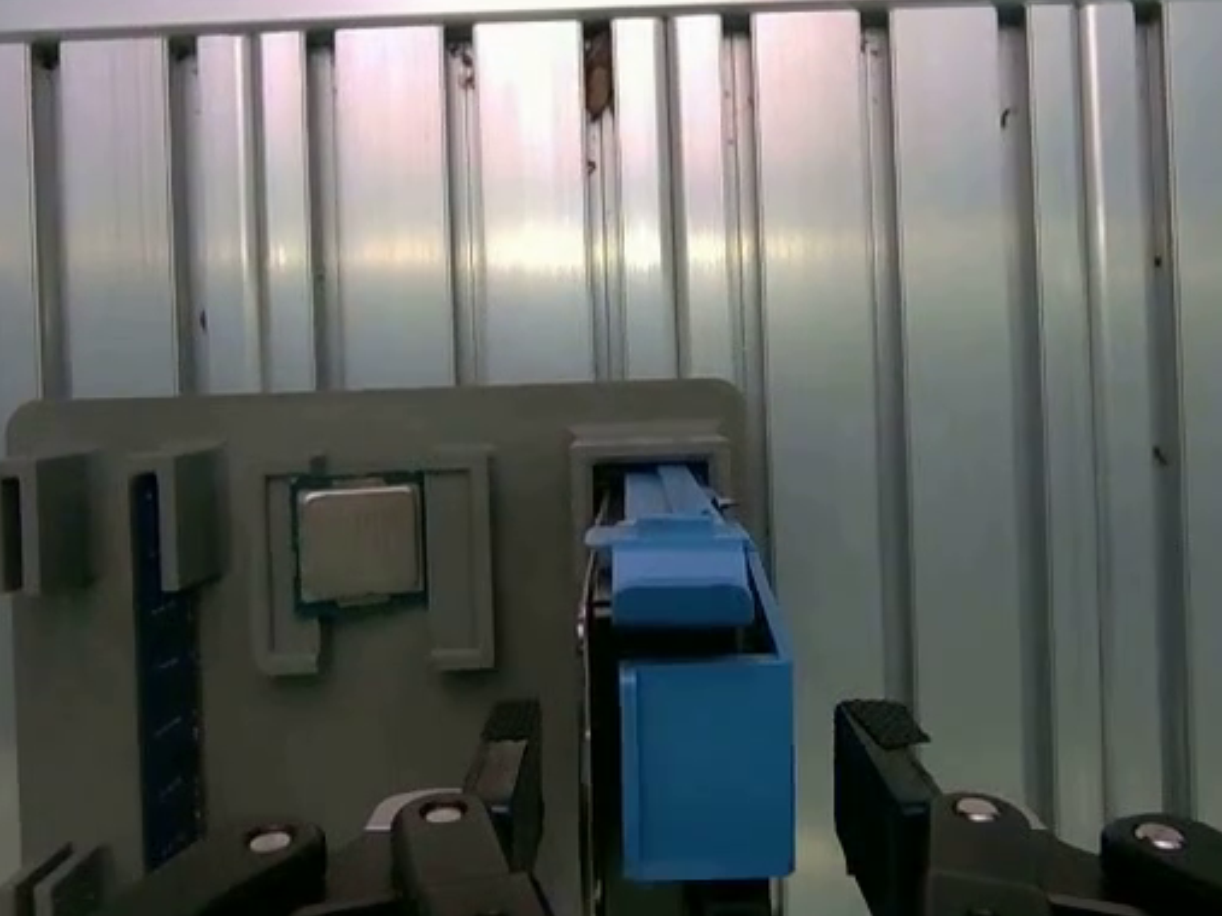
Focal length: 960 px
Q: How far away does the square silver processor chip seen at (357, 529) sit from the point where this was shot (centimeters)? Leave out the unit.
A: 25.6
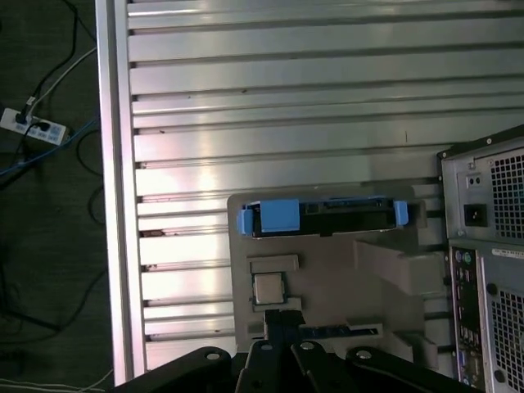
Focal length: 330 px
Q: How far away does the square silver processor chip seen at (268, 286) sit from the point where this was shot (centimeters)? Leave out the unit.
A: 35.8
